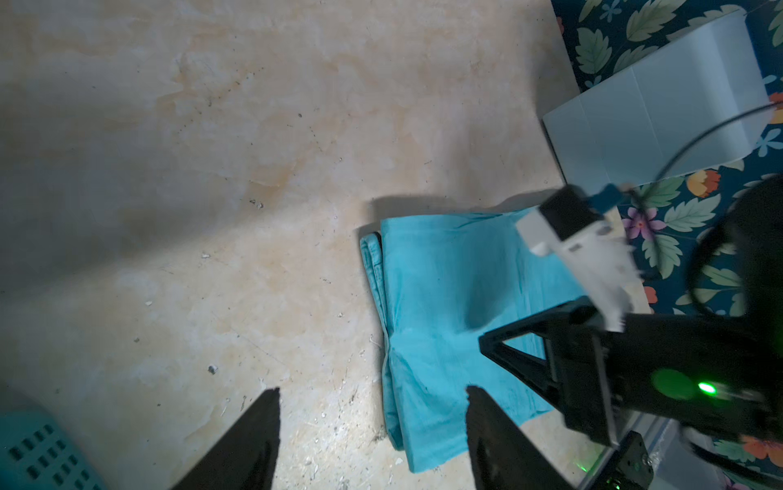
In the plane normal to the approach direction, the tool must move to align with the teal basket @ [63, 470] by 18cm left and 9cm down.
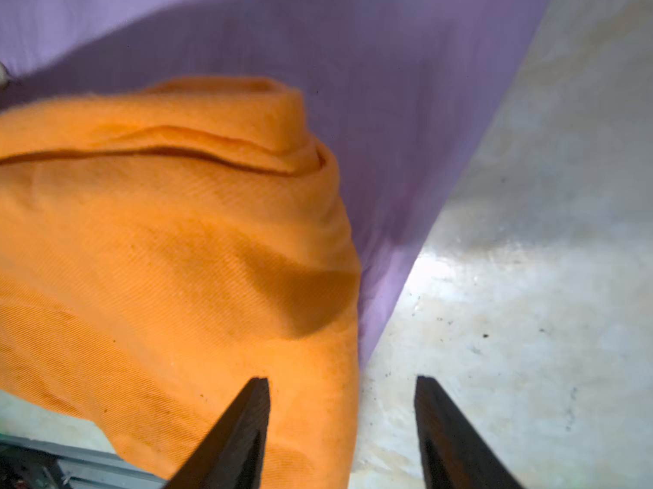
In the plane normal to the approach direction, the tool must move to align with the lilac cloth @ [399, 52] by 3cm right and 9cm up.
